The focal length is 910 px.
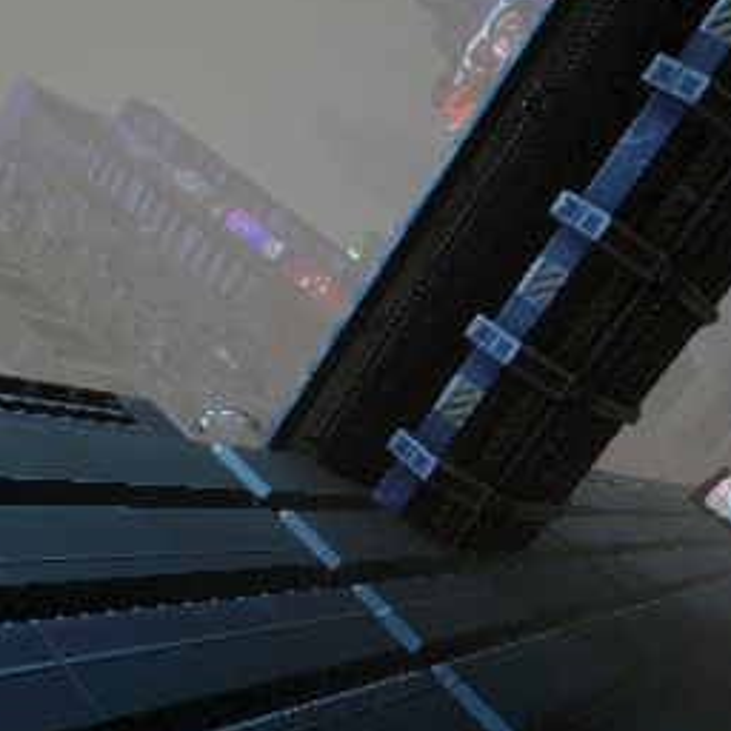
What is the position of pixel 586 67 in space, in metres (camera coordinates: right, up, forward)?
(1.92, 2.59, 8.43)

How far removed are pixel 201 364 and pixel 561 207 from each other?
60077 millimetres

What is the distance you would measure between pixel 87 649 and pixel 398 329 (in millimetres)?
5133

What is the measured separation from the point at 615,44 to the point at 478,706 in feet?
18.8

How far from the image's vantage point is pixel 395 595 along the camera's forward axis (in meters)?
7.46

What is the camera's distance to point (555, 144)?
852 cm

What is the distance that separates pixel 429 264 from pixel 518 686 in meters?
4.24

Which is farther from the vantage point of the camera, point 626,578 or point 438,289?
point 626,578

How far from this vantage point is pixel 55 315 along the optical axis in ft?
200

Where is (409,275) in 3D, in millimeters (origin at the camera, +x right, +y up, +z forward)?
(415, 863, 9279)

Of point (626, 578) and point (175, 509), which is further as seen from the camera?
point (626, 578)

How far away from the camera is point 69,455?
627 cm

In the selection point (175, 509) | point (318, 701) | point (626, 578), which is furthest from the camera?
point (626, 578)

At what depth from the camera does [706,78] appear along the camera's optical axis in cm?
801

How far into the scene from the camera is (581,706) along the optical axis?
25.7ft

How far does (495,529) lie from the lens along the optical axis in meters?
9.61

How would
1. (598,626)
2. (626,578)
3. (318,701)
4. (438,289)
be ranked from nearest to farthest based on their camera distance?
1. (318,701)
2. (438,289)
3. (598,626)
4. (626,578)

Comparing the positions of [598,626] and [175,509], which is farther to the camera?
[598,626]

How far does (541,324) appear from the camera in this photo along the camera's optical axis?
8692 mm

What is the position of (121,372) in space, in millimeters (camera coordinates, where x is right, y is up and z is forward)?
(-16027, -638, 58812)

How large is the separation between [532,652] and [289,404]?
128 inches

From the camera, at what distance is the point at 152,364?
73628mm

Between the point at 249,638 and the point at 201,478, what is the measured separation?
78.0 inches
